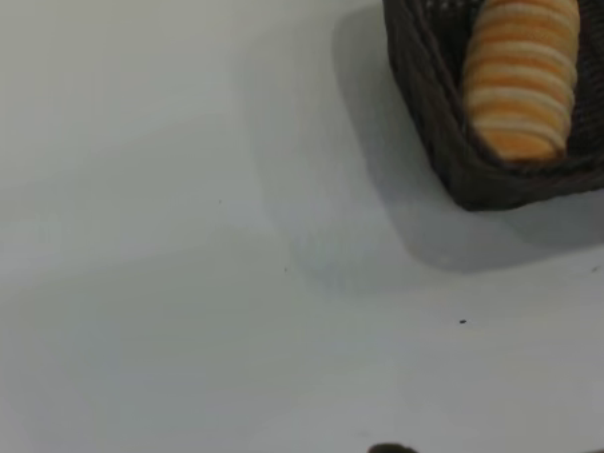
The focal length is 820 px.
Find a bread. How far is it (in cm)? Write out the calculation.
Location: (519, 83)
Edges: (464, 69), (576, 75)
Span in the image = √((576 - 464)² + (75 - 69)²) = 112 px
Physical span ≈ 6.3 cm
Depth = focal length · physical span / span in the image = 820 · 6.3 / 112 = 46.1 cm
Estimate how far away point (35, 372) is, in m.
0.475
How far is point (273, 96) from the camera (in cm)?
53.8
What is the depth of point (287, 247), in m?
0.499
